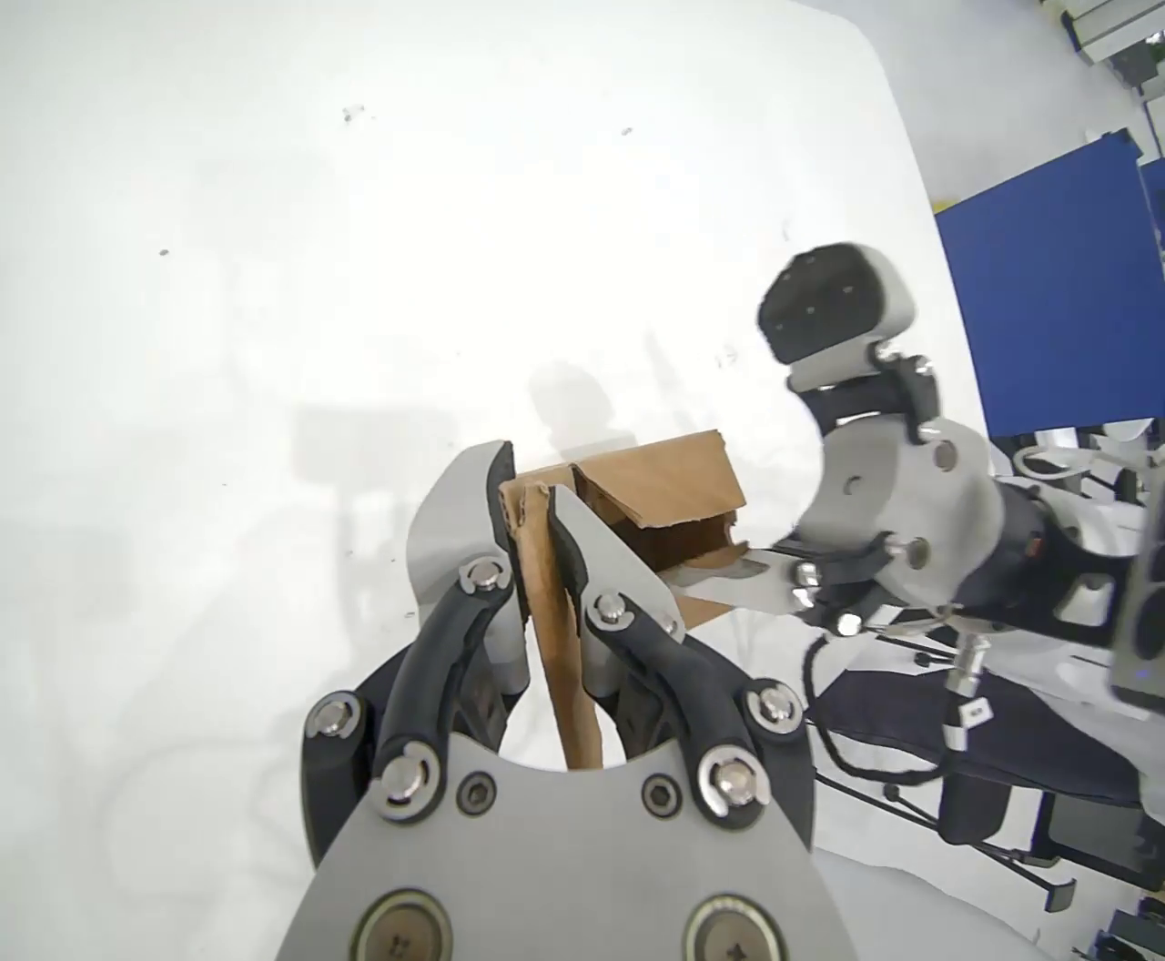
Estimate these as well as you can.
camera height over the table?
227 mm
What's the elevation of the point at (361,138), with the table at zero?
0 mm
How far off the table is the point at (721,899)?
191 mm
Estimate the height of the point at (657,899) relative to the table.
187 mm
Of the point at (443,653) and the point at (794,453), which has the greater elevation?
the point at (443,653)
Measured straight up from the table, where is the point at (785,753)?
182 mm
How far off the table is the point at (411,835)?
170 mm
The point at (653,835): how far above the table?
183 mm
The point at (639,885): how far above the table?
185 mm
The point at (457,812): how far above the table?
170 mm
